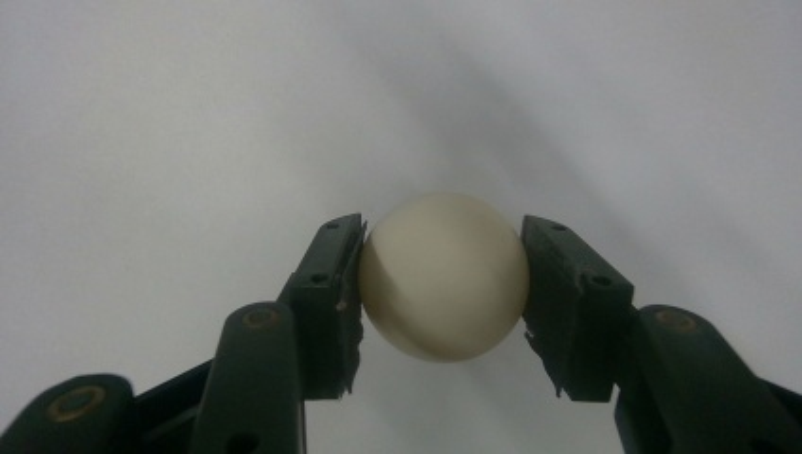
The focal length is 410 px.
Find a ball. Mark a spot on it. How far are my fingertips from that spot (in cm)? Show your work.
Where the fingertips would meet: at (432, 258), depth ≈ 11.2 cm
Ball: at (445, 279), depth ≈ 8.8 cm
Ahead = object depth - fingertip depth = 8.8 - 11.2 = -2.4 cm
Right of the fingertips ≈ 0.1 cm
Down from the fingertips ≈ 0.3 cm
Distance = √(ahead² + right² + down²) = √((-2.4)² + 0.1² + 0.3²) = 2.4 cm
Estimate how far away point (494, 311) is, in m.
0.088
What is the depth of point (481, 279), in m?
0.088
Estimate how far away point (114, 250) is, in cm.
16.7
